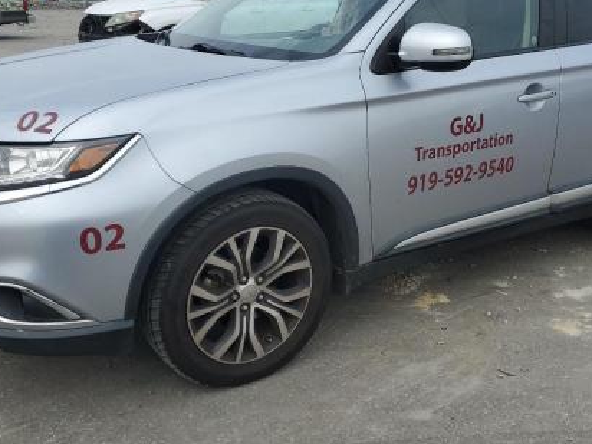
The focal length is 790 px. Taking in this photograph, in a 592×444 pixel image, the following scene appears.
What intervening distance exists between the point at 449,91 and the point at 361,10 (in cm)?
51

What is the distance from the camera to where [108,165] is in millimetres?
2601

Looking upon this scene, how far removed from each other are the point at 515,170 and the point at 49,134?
2.16m

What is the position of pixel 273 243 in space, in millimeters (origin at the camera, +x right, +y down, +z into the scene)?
(-84, 81, 3010)

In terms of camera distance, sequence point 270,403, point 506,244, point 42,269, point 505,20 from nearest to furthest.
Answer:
point 42,269
point 270,403
point 505,20
point 506,244

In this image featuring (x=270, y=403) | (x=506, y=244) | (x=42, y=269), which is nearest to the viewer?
(x=42, y=269)

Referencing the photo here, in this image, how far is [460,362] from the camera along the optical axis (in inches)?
132

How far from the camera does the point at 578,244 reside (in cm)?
477

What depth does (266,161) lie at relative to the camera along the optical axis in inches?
113

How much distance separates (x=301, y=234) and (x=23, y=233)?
40.4 inches

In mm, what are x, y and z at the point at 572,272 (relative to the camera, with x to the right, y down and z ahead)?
(1532, 278, 4331)

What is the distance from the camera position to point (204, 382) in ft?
9.99

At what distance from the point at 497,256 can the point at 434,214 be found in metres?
1.23

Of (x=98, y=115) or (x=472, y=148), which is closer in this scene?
(x=98, y=115)

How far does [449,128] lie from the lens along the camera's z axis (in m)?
3.38

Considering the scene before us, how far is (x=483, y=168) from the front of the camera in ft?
11.7

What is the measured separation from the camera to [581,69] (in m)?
3.86

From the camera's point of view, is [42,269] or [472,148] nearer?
[42,269]

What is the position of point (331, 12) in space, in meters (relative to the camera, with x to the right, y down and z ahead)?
(0.16, -0.93, 3.45)

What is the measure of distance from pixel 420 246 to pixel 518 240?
1568 mm

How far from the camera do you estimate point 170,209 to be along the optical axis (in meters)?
2.70

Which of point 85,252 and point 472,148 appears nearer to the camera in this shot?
point 85,252

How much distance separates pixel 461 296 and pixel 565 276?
68 centimetres
